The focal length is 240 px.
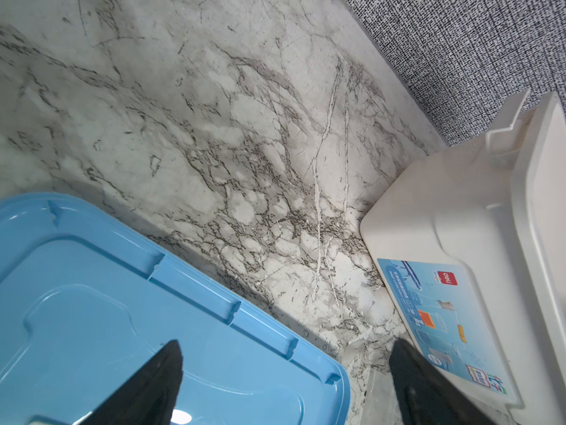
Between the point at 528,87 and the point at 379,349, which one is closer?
the point at 379,349

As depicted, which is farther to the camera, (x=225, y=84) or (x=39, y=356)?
(x=225, y=84)

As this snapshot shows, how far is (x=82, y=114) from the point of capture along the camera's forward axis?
17.4 cm

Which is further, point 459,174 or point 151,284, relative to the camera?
point 459,174

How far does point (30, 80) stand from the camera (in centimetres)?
16.2

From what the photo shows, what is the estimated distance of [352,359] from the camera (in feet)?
0.939

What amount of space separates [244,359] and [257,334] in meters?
0.022

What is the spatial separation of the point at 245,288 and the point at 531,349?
0.872 feet

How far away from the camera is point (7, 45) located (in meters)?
0.158

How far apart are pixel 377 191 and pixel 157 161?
0.289m

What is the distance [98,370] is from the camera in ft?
0.516

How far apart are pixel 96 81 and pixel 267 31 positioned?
18.4 centimetres

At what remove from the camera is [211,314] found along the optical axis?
0.654 ft

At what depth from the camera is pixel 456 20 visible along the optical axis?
368 millimetres

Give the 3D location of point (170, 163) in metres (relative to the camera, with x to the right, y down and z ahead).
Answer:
(-0.095, -0.038, 0.202)

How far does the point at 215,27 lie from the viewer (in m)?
0.239

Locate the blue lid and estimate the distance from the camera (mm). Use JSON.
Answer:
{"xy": [83, 312], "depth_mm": 157}

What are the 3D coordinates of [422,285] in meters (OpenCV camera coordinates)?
(0.161, 0.079, 0.271)
